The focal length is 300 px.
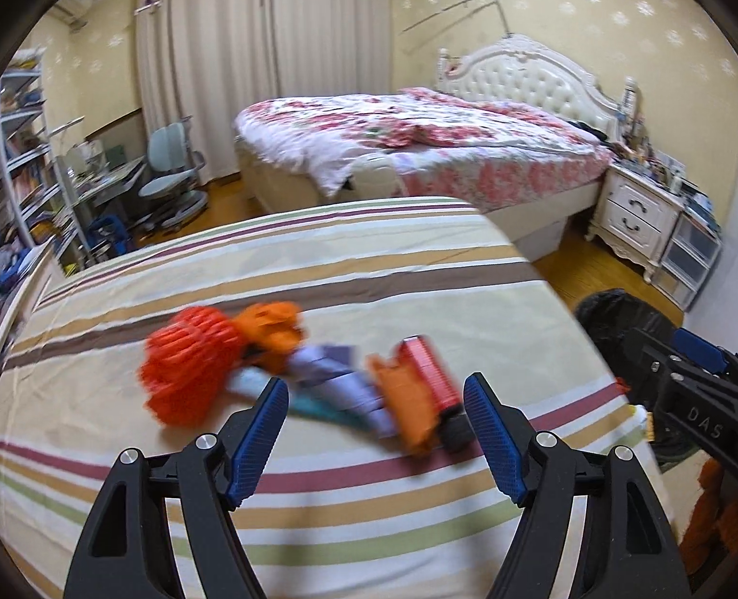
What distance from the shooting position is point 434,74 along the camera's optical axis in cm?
232.0

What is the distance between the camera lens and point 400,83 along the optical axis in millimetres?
2630

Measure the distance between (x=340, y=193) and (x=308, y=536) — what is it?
1.910 feet

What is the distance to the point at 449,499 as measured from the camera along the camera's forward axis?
0.12 metres

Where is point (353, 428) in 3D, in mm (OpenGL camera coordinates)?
(-9, -72, -154)

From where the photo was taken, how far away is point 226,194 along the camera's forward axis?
219.5 cm

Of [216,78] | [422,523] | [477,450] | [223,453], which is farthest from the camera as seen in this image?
[216,78]

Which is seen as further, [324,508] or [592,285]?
[592,285]

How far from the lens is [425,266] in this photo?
26.1 centimetres

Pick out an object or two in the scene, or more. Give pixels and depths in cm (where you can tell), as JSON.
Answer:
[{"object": "red-orange foam net", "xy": [189, 363]}, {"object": "red can", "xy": [429, 373], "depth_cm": 15.5}, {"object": "striped cloth", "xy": [371, 522], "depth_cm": 11.4}, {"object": "desk chair", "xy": [172, 176], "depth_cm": 172.1}]

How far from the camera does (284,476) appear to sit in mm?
132

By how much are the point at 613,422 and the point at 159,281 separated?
43.9 cm

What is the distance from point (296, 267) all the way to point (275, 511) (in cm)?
20.7

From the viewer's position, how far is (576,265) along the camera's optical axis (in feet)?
4.24

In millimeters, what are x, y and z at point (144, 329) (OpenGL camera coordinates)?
(-211, -26, -217)

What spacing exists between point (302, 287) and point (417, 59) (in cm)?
340.8

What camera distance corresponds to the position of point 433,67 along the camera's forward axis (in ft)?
7.45

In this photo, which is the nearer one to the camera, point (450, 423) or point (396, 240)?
point (450, 423)
